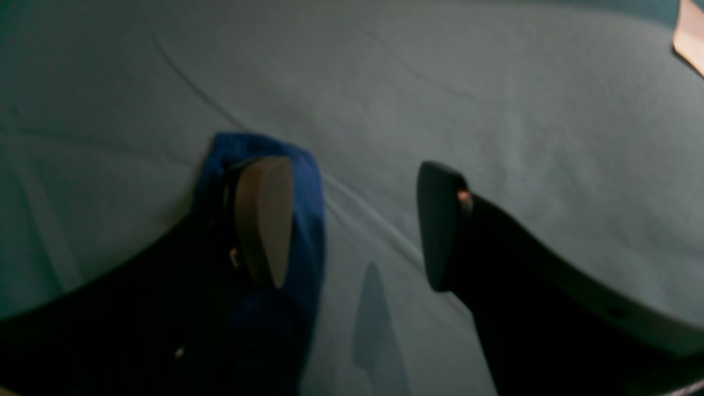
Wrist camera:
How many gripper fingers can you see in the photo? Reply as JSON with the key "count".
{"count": 2}
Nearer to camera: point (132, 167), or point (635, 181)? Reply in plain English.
Comparing point (132, 167) and point (635, 181), the smaller distance from the camera belongs to point (635, 181).
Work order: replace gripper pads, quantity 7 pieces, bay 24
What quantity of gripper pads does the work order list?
The work order lists 7 pieces.
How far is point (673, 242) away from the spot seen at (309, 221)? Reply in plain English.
Going straight from point (673, 242) to the spot seen at (309, 221) covers 18.8cm.
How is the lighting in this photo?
Dim, with dark shadows
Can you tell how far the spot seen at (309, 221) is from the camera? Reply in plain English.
The distance from the camera to the spot seen at (309, 221) is 16.9cm.
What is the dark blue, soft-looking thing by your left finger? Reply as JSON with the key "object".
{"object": "cloth"}
